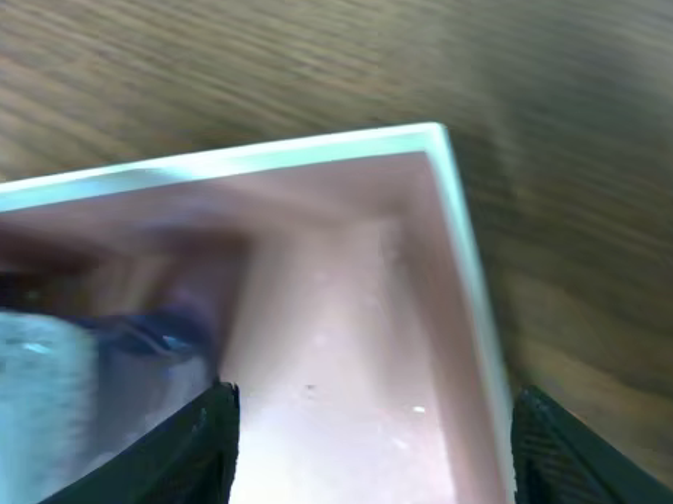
Note to self: check how much farther point <442, 114> is from the camera than point <192, 195>. Roughly is fine. Tell me briefly. by 8 centimetres
How far does the camera sit from point <102, 292>? Roughly is fine. Tell me briefly. Estimated at 20 centimetres.
I'd like the distance from the camera to point <412, 376>. Roughly is fine. Tell me briefly. Roughly 19 centimetres from the viewpoint.
